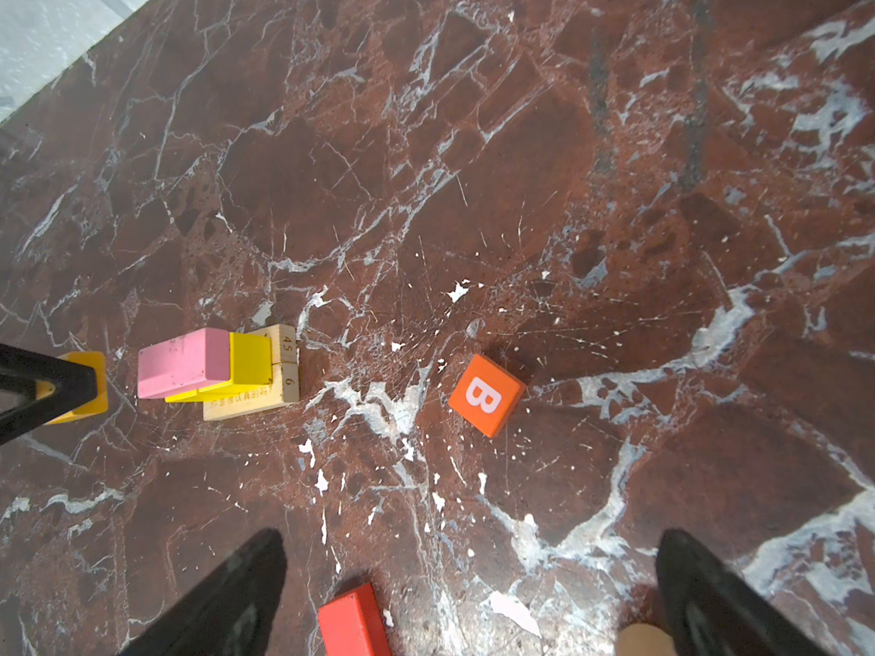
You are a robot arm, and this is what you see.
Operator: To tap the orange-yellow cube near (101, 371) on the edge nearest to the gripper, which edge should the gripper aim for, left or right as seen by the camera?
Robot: right
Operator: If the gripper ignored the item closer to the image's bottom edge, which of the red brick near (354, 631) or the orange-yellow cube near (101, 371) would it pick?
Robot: the orange-yellow cube
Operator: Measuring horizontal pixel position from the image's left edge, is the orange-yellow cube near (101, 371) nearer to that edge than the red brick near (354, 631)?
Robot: yes
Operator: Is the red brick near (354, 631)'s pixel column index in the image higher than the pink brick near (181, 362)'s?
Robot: yes
